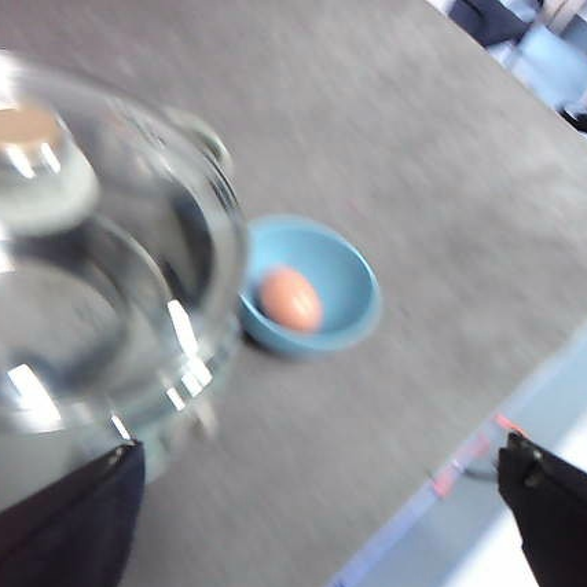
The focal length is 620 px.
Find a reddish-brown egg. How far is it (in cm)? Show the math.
Position in the image: (290, 297)
Opposite edges: (260, 280), (322, 319)
Size in pixels = sqrt((322 - 260)^2 + (319 - 280)^2) = 73 px
Physical size: about 5.8 cm
Distance from the camera = focal length * physical size / size in pixels = 620 * 5.8 / 73 = 49.3 cm
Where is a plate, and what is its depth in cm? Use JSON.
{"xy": [336, 283], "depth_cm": 51.5}
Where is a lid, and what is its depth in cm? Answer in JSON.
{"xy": [25, 261], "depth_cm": 41.1}
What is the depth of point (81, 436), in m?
0.279
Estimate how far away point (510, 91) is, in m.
0.878
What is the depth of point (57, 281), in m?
0.416
